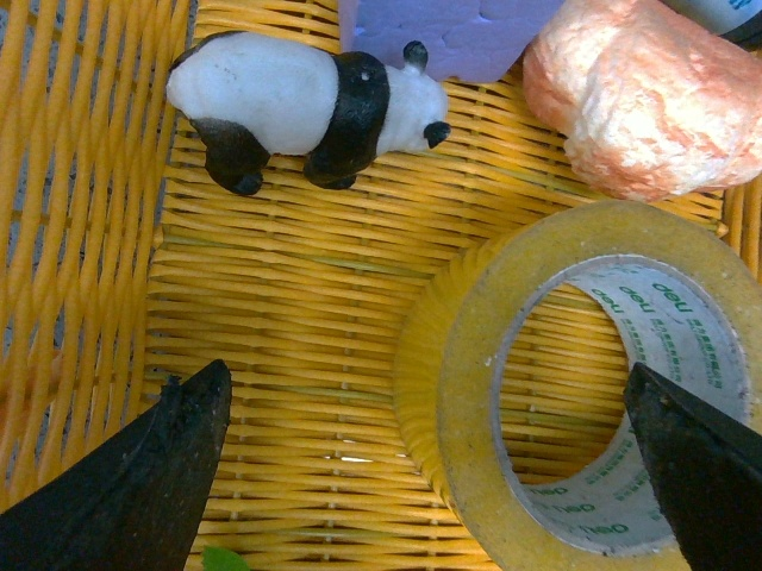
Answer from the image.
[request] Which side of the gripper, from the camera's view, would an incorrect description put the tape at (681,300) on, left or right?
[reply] left
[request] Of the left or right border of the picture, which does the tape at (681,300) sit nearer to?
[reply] right
